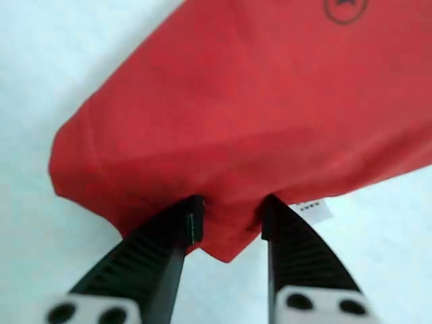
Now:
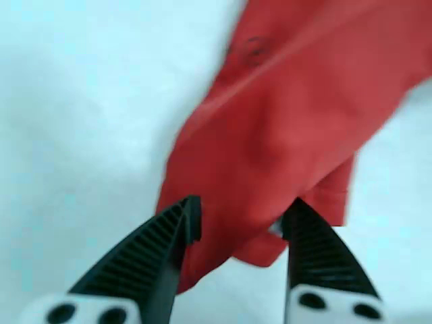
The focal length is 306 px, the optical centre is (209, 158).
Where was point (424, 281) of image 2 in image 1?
out of view
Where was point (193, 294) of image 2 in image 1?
out of view
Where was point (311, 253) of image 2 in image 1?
on the gripper
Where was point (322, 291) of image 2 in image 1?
on the gripper
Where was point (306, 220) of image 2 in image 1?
on the gripper
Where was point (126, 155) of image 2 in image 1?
hidden
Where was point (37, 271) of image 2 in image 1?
out of view
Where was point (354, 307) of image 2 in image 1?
on the gripper
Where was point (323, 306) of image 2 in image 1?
on the gripper
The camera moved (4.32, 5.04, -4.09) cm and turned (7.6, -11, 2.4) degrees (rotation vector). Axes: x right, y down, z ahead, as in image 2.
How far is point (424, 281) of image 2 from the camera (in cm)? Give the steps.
Match in image 1: out of view, so can't triangulate
Estimated depth ≈ 16.6 cm
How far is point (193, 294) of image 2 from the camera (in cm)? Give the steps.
Match in image 1: out of view, so can't triangulate
Estimated depth ≈ 18.7 cm
